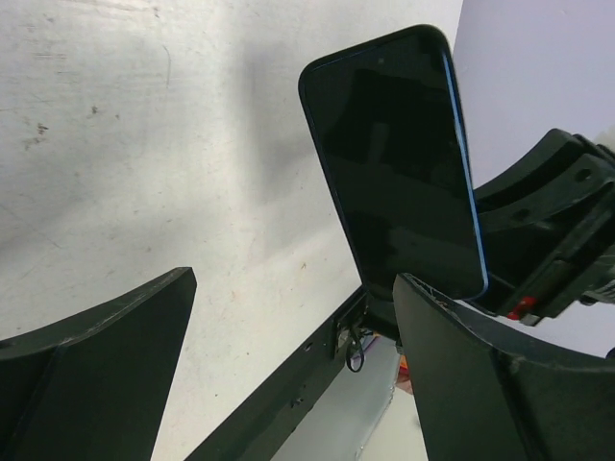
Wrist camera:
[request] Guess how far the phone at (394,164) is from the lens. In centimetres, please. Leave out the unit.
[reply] 19.5
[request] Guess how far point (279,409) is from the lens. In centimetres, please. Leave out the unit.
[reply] 42.0
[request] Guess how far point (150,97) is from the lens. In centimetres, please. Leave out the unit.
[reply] 18.7
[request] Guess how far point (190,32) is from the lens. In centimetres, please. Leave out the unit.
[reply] 19.5
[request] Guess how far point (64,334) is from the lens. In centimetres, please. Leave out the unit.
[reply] 8.2
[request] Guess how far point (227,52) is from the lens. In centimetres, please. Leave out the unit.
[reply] 21.9
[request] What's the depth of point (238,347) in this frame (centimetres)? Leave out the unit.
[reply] 31.9
